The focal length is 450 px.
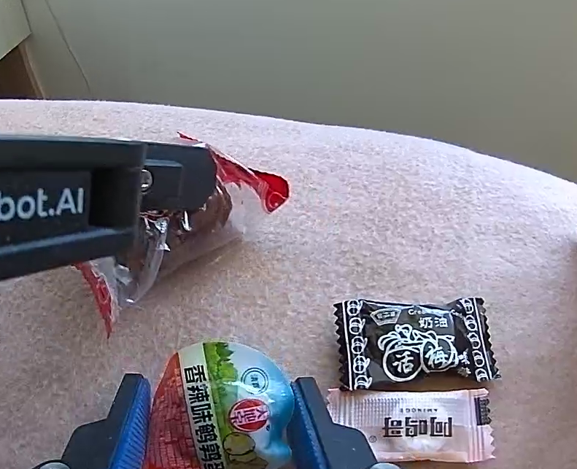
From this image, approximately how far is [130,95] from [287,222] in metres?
0.589

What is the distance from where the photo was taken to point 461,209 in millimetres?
172

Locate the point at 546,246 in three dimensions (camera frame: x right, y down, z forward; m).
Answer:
(0.107, 0.002, 0.164)

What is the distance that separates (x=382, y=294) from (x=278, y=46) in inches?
19.56

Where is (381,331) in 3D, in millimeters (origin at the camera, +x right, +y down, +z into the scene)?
(28, 28, 128)

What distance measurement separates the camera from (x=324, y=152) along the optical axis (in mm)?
191

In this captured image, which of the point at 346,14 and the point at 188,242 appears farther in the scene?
the point at 346,14

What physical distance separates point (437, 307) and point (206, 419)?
0.078m

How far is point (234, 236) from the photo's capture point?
0.154 metres

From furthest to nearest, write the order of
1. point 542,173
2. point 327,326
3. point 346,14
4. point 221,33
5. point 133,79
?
point 133,79
point 221,33
point 346,14
point 542,173
point 327,326

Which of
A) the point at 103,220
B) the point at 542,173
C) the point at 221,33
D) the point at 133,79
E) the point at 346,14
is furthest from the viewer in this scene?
the point at 133,79

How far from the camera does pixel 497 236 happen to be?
0.165 meters

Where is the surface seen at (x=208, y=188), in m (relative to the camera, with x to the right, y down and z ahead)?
(-0.023, -0.014, 0.129)

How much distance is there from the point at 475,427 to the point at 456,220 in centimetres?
8.2

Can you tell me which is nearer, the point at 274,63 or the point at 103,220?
the point at 103,220

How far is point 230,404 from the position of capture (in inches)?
3.95

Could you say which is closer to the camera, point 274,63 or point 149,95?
point 274,63

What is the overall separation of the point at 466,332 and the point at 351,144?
0.099 meters

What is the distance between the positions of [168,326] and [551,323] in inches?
5.28

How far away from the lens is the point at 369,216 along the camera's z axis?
0.168m

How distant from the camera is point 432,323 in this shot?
12.8cm

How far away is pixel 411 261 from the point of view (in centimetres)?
15.5

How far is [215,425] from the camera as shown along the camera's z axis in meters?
0.098
